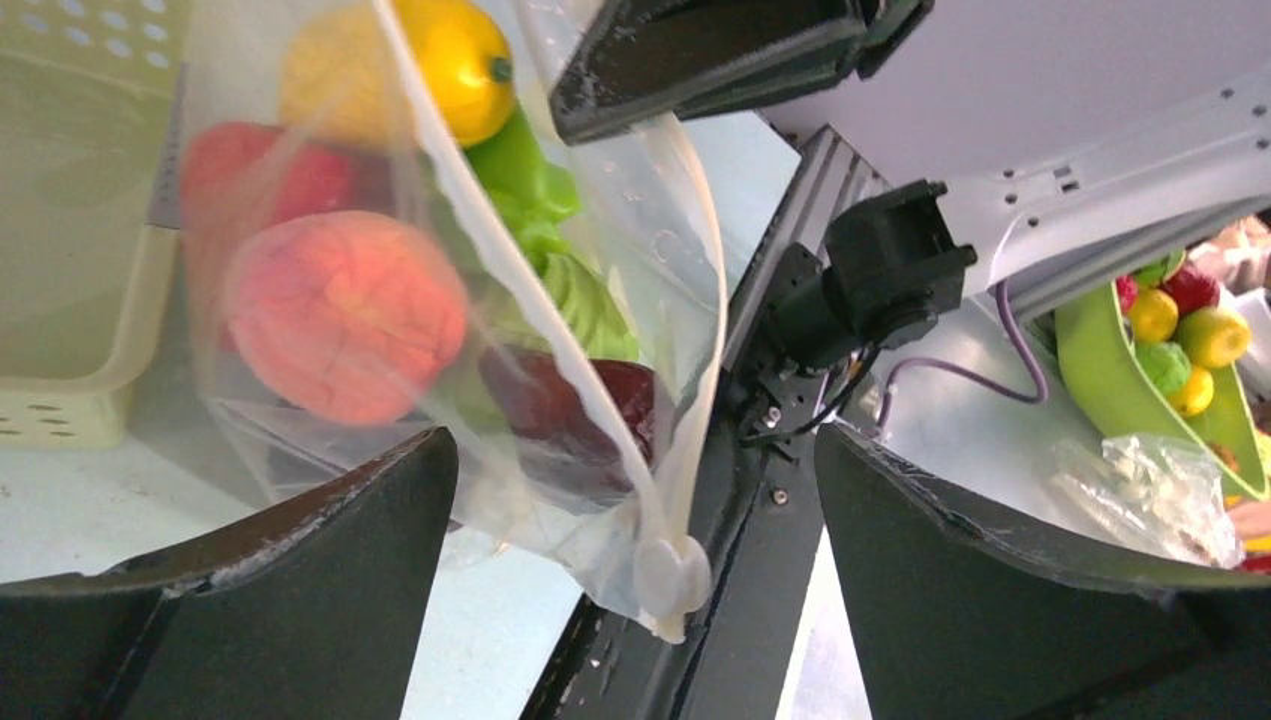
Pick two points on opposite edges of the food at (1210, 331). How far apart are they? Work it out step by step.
Real size ≈ 7.1 cm
Edge pixels: (1195, 311), (1232, 360)
Size in the image = √((1232 - 1195)² + (360 - 311)²) = 61 px
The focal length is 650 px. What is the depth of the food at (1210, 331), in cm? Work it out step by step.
Depth = focal length · real size / size in the image = 650 · 7.1 / 61 = 75.7 cm
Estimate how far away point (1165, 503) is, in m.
0.608
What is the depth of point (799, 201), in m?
0.598
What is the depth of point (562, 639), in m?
0.323
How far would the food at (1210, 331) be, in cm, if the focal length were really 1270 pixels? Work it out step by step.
Depth = focal length · real size / size in the image = 1270 · 7.1 / 61 = 147.8 cm
